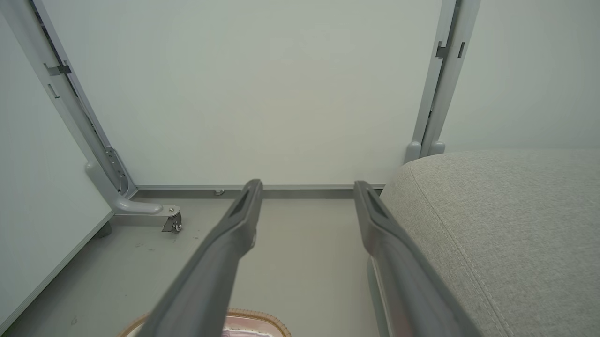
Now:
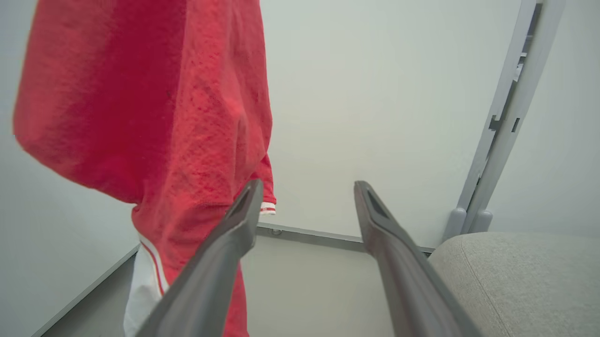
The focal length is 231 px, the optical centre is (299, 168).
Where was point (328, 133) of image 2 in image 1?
[279, 81]
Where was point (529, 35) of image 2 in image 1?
out of view
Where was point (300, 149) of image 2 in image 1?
[252, 102]
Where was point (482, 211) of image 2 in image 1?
[435, 142]
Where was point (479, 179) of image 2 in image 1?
[430, 111]
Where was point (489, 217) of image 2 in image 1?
[442, 147]
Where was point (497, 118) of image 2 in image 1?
[443, 44]
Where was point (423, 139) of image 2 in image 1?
[375, 75]
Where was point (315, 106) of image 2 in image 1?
[259, 51]
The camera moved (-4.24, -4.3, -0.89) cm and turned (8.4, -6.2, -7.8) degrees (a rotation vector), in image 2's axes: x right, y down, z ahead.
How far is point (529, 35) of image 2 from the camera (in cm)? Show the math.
Same point in image 1: out of view, so can't triangulate
Depth by eye ≈ 46.3 cm
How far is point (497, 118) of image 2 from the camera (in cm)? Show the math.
Same point in image 1: (443, 44)
Lens distortion: too large to triangulate
Depth by eye ≈ 53.9 cm
